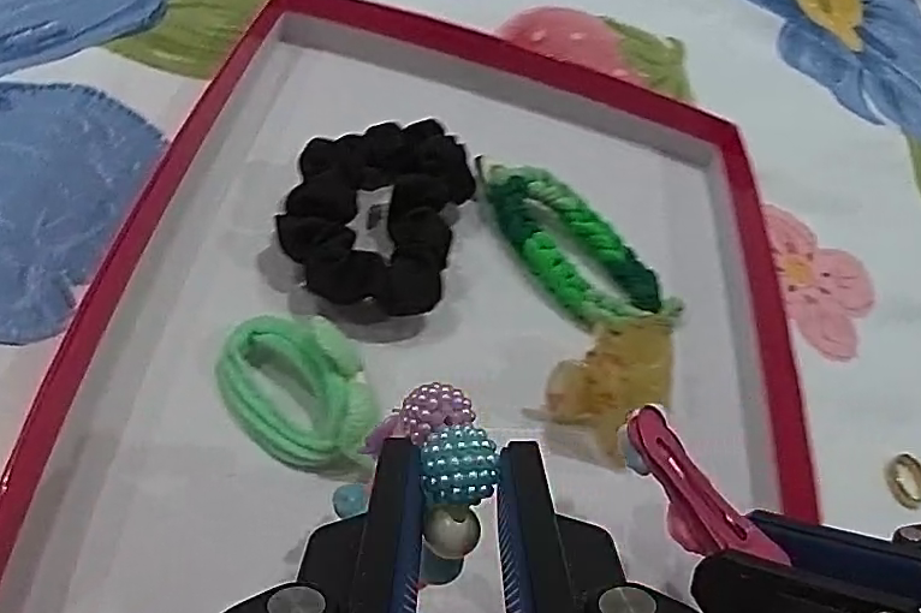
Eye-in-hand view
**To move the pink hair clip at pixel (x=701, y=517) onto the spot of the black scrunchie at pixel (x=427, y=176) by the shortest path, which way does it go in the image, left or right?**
left

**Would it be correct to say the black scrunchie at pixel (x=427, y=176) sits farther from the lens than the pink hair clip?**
yes

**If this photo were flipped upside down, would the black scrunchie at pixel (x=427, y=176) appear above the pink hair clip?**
no

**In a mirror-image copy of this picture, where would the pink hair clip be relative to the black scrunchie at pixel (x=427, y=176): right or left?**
left

